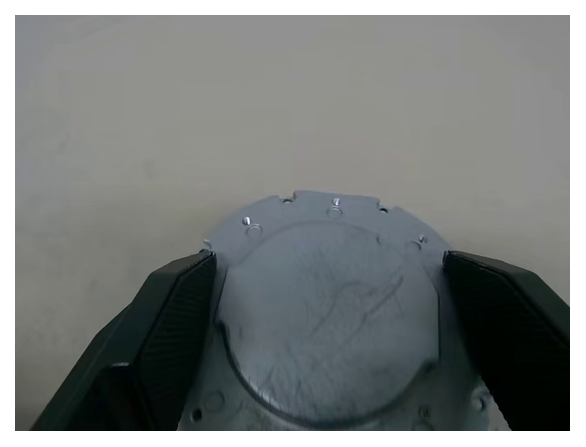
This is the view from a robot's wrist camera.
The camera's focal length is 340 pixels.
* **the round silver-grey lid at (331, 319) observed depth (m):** 0.084
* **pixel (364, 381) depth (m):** 0.075
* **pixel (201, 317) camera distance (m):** 0.082
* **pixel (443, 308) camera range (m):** 0.087
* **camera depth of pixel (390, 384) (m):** 0.075
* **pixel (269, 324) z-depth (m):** 0.084
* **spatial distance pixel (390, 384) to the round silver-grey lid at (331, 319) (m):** 0.019
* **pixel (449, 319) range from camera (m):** 0.086
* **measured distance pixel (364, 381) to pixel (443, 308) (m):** 0.029
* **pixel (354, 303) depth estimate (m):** 0.086
